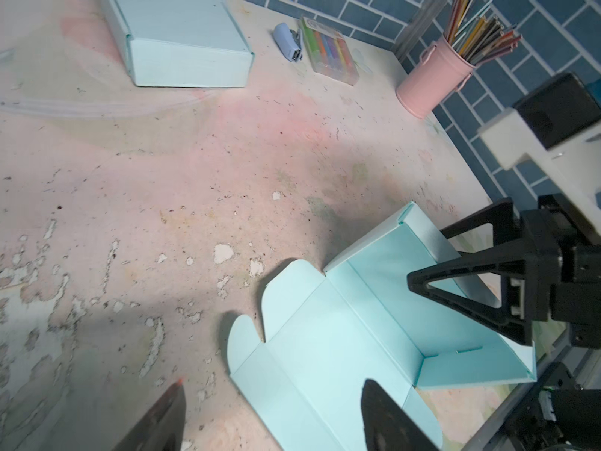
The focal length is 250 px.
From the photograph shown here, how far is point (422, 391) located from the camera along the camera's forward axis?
0.916 feet

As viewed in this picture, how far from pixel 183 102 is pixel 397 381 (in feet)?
1.25

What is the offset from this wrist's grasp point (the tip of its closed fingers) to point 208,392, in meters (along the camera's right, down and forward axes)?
(-0.059, 0.061, 0.090)

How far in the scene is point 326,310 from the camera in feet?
0.87

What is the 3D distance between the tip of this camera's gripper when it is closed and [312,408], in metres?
0.15

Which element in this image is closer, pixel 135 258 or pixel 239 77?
pixel 135 258

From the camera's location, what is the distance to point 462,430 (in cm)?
28.5

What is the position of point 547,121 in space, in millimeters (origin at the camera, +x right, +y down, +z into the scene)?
(142, -56, 172)

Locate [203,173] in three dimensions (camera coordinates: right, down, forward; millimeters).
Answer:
(-108, -53, 270)

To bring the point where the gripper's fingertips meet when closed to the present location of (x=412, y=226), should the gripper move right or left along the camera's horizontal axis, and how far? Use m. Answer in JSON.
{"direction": "right", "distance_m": 0.105}

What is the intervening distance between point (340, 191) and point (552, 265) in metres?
0.24

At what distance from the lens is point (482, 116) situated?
2.236 feet

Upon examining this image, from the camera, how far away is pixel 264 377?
0.20 m

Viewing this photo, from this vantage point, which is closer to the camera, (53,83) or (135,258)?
(135,258)

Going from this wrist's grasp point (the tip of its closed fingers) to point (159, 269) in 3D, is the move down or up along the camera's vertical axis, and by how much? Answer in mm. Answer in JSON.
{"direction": "up", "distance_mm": 23}

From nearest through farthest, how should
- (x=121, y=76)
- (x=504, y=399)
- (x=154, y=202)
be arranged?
1. (x=154, y=202)
2. (x=121, y=76)
3. (x=504, y=399)

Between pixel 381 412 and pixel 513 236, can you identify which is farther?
pixel 513 236

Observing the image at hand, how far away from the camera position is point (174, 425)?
0.07 m

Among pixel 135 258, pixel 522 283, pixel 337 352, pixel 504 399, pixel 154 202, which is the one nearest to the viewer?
pixel 522 283

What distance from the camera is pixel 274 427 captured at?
190 millimetres

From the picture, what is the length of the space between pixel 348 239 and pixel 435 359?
5.98 inches

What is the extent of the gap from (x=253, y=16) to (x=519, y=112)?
0.48 metres

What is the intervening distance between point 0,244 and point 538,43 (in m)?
0.89

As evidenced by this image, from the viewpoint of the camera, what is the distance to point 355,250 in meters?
0.26

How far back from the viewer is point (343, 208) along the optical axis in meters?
0.36

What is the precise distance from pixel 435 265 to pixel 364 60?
1.926 feet

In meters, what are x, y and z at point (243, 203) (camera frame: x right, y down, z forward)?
(-0.065, -0.022, 0.277)
